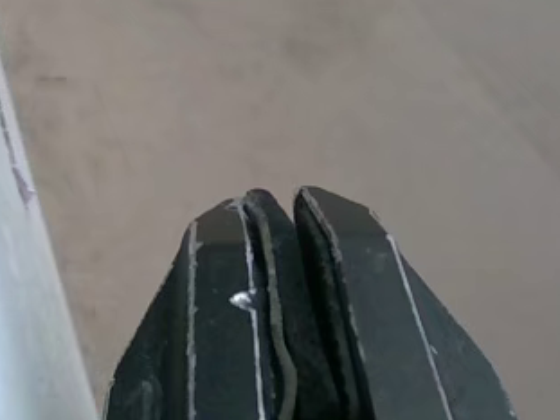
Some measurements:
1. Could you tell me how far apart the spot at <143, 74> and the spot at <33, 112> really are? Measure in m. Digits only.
0.030
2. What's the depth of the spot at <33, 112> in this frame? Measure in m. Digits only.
0.174
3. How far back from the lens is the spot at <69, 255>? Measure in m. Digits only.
0.158
